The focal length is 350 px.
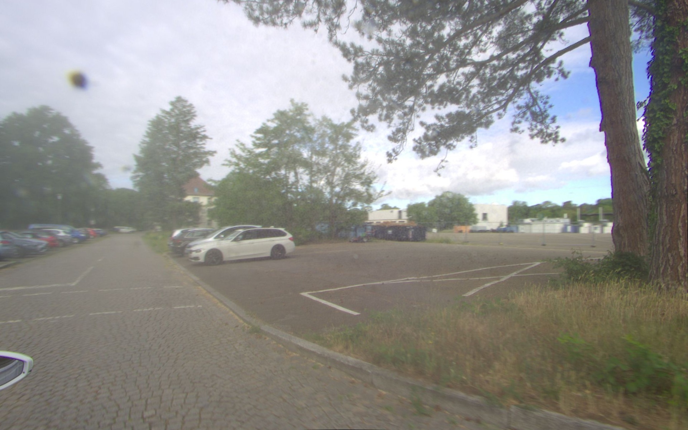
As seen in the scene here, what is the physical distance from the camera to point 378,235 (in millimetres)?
39664

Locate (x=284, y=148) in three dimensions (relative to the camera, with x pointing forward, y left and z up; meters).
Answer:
(25.33, 4.29, 5.06)

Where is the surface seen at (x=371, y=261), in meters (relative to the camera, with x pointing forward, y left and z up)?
(14.31, -1.11, -1.54)

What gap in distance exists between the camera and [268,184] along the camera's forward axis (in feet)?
79.5

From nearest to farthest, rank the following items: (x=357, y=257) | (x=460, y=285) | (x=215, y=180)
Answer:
1. (x=460, y=285)
2. (x=357, y=257)
3. (x=215, y=180)

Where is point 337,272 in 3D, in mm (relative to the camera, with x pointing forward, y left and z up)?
(11332, 237, -1580)

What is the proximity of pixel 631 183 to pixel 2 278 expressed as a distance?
56.0 feet

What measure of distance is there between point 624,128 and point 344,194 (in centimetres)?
2133

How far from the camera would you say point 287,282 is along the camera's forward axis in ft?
31.4

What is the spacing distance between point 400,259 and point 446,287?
6.42 metres

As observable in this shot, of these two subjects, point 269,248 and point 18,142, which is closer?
point 269,248

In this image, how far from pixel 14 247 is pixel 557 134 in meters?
24.6

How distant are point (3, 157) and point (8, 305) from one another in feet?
313

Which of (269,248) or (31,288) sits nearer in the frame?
(31,288)

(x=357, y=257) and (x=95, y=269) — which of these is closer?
(x=95, y=269)

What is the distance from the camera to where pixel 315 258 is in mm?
15624

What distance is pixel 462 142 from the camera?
40.5 feet

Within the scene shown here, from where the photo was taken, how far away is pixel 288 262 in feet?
48.1

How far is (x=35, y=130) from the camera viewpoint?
236ft

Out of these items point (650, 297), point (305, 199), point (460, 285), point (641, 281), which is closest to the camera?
point (650, 297)

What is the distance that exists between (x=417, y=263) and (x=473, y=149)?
14.3 feet

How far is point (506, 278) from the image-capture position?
31.1ft

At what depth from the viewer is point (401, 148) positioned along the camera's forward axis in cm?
1242
